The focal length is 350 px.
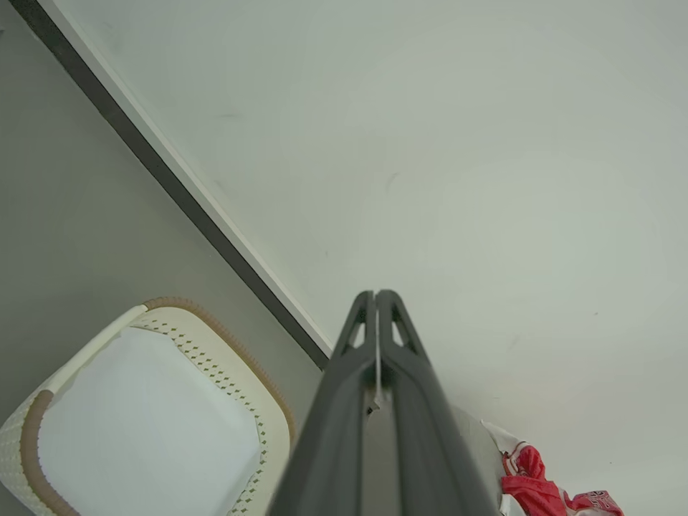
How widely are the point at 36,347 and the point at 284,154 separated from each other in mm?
414

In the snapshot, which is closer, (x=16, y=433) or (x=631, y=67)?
(x=16, y=433)

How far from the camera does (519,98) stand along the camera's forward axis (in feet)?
1.56

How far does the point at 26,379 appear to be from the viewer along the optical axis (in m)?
0.39

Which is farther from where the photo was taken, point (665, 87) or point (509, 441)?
point (509, 441)

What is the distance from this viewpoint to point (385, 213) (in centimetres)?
60.4

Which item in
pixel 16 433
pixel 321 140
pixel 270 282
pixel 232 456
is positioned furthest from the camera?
pixel 270 282

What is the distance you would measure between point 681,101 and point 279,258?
67.2cm

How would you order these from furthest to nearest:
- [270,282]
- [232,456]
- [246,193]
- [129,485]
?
[270,282] > [246,193] > [232,456] > [129,485]

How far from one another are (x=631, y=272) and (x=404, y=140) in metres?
0.46

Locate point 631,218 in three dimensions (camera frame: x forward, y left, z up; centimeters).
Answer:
(52.3, -46.0, 6.5)

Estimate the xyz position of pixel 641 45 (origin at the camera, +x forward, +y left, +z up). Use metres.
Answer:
(0.412, -0.376, 0.271)

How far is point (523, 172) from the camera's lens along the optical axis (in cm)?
52.3

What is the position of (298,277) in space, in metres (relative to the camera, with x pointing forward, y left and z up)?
(0.717, 0.090, -0.040)

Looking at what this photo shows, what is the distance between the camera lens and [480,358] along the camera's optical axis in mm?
742

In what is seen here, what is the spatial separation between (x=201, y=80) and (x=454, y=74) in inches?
14.71

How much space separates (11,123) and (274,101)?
0.35 m

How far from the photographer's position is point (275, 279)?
724 mm

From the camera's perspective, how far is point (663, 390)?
0.69 meters

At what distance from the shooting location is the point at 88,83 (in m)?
0.58

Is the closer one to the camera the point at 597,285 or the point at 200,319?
the point at 200,319

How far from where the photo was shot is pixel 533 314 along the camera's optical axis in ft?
2.15

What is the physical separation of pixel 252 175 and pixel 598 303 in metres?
0.67
